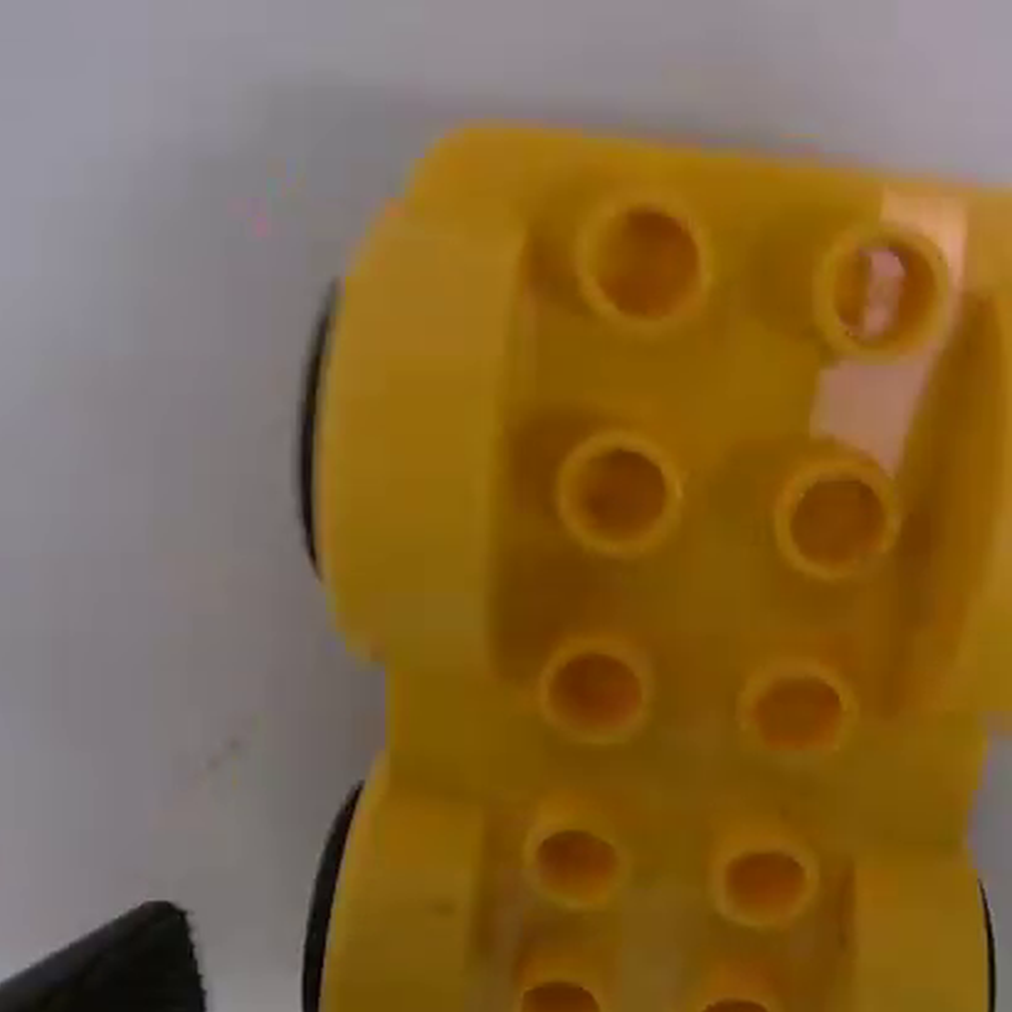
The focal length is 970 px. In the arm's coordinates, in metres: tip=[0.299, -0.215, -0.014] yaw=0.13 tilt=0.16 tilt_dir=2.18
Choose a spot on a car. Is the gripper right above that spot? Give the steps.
Car: at (684, 754)
Spot straight below the gripper: (648, 951)
Gap right in the picture ≈ 0.003 m
Gap up in the picture ≈ 0.026 m
Picture right, in the arm's axes = (cos(yaw), sin(yaw)) = (cos(0.13), sin(0.13)) = (0.992, 0.130)
Picture up, in the arm's axes = (-sin(yaw), cos(yaw)) = (-0.130, 0.992)
Move = gap right × picture right + gap up × picture up = 0.003 × (0.992, 0.130) + 0.026 × (-0.130, 0.992) = (0.000, 0.026) m
New position = tip + move = (0.299, -0.215) + (0.000, 0.026) = (0.299, -0.189) m
Distance to move = √(0.000² + 0.026²) = 0.026 m
Lined up (within 0.02 m)? 0.026 ≥ 0.02, so no
